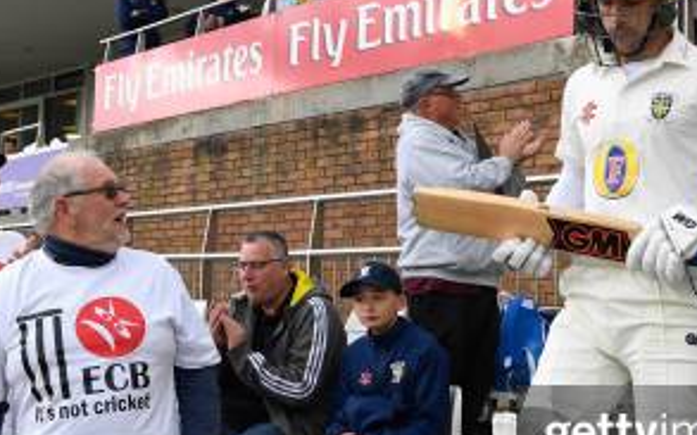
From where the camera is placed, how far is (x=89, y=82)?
19.7m

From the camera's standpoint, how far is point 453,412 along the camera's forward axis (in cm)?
417

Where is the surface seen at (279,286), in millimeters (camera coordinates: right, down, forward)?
(-315, 319, 4509)

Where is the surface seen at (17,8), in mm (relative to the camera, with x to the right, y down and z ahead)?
(-5486, -3448, 16941)

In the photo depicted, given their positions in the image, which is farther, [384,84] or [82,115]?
[82,115]

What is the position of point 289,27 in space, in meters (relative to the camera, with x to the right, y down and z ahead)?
(-0.54, -1.75, 9.33)

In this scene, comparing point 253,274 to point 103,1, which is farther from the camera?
point 103,1

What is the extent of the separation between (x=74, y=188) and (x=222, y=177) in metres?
7.14

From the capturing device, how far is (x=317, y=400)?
4.25 meters

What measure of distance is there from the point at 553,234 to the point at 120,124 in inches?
378

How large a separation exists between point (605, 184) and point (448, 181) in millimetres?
1483

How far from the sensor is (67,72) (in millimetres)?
20383

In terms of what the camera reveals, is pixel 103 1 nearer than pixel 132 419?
No

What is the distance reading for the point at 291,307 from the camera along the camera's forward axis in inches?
177

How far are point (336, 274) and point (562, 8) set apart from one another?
8.13ft

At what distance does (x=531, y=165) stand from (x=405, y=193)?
307 centimetres

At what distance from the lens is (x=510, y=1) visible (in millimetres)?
7240

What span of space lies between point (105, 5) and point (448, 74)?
13.3 metres

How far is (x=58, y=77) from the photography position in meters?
20.6

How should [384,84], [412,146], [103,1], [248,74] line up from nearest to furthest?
[412,146] → [384,84] → [248,74] → [103,1]

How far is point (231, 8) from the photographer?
11.1 metres

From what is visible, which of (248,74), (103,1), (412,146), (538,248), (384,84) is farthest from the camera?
(103,1)

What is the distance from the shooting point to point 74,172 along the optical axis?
115 inches
